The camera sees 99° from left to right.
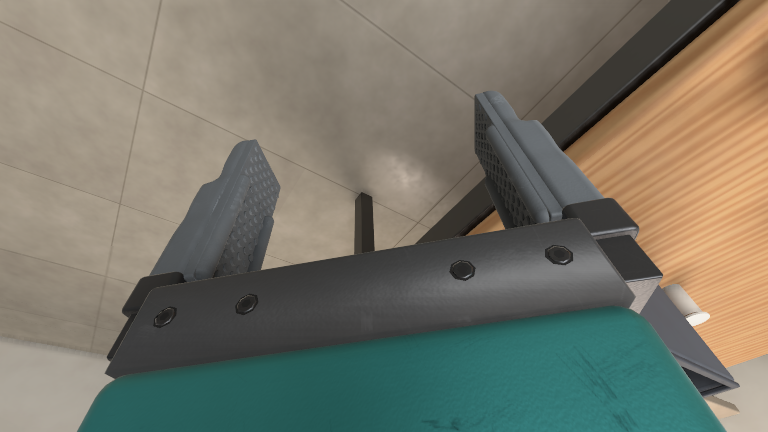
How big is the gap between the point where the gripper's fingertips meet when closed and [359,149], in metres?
1.198

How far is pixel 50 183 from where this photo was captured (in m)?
1.352

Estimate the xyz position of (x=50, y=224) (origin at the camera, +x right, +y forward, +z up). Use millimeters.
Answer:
(-1521, 1499, -39)

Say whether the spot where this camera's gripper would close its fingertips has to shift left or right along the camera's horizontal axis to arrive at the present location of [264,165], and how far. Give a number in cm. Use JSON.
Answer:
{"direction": "left", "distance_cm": 4.7}

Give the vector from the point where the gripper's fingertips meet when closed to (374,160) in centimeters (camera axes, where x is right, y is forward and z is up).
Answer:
(-3.2, 121.0, 19.7)

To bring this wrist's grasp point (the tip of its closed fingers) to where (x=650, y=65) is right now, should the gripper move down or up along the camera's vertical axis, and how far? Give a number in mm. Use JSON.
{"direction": "up", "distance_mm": 195}

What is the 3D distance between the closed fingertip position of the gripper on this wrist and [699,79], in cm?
51.3

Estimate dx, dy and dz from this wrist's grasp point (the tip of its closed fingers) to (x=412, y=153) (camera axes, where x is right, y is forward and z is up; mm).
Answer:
(124, 1197, 224)

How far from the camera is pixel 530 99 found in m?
1.217

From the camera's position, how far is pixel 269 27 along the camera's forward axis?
39.91 inches

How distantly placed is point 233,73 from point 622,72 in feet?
3.552

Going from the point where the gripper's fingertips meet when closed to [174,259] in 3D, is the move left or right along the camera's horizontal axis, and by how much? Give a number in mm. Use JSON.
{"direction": "left", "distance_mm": 53}

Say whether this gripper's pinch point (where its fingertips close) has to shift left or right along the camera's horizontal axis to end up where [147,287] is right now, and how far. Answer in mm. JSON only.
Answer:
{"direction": "left", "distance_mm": 56}

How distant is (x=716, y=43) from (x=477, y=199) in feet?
1.341

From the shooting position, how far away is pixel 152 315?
0.225ft

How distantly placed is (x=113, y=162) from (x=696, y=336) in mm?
1834

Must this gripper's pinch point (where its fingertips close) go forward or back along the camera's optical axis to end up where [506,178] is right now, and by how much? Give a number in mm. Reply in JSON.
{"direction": "back", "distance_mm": 37}

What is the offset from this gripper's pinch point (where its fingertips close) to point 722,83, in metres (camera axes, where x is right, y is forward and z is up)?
(0.446, 0.277, 0.140)

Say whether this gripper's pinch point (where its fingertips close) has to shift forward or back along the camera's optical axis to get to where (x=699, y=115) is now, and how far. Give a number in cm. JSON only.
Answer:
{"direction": "forward", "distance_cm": 30.7}

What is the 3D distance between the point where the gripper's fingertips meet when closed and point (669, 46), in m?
0.579
